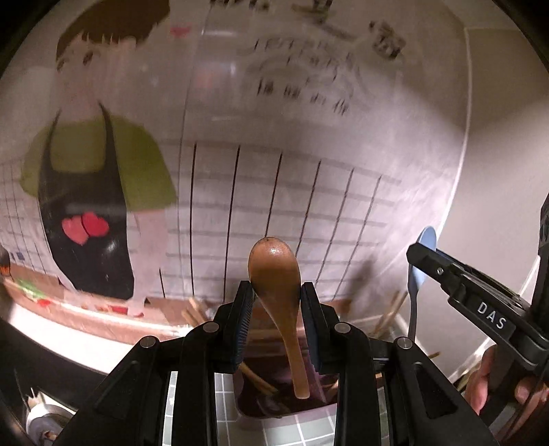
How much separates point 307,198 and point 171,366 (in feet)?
0.637

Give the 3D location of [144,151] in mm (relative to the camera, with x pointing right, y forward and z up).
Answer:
(-124, 162, 76)

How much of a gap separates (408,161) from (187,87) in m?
0.264

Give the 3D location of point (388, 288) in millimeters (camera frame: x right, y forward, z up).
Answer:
(200, 327, -100)

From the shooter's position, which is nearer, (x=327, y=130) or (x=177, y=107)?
(x=177, y=107)

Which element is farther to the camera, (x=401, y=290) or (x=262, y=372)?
(x=401, y=290)

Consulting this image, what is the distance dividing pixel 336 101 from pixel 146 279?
29.7 centimetres

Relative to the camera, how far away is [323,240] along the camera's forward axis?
24.8cm

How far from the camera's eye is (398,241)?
0.278 metres

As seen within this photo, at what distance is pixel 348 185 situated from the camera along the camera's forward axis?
0.221 m

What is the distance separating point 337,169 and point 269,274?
0.144 meters

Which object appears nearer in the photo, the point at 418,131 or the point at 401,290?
the point at 418,131

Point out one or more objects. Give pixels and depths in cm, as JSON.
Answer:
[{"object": "blue spoon", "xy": [427, 238], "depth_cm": 15.0}, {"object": "brown wooden spoon", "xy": [279, 292], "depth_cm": 11.8}, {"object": "wall poster", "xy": [103, 172], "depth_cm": 15.7}, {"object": "purple utensil holder", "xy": [261, 405], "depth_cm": 15.9}]

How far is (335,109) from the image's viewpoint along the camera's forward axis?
7.05 inches

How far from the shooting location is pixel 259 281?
122mm

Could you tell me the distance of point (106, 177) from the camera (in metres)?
0.161

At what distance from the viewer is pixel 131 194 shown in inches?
6.95

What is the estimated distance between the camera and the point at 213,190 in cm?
19.5
